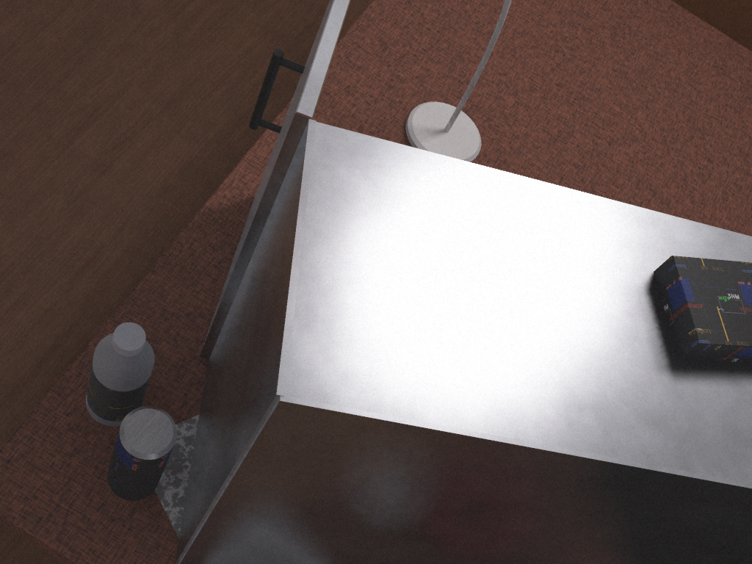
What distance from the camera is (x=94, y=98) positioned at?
2.189m

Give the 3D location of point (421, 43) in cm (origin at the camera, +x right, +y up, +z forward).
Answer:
(7.1, 37.0, 146.0)

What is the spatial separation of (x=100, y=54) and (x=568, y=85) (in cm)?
124.0

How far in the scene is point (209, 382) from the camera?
100.8cm

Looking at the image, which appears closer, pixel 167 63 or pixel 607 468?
pixel 607 468

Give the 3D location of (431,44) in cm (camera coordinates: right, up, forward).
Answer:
(8.6, 37.1, 146.6)

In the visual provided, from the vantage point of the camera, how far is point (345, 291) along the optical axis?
651 mm

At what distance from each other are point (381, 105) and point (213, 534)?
72.8 centimetres

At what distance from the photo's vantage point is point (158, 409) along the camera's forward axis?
0.892 m

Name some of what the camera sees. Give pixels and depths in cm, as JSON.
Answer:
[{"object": "bottle", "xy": [119, 374], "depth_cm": 90.8}]

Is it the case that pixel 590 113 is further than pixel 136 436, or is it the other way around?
pixel 590 113

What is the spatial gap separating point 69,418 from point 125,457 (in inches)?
5.86

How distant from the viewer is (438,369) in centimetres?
64.4

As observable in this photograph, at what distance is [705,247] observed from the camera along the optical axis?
0.789 m

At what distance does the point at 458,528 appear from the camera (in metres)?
0.794

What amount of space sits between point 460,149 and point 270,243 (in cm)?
62.9

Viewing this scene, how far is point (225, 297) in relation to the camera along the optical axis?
0.958 metres
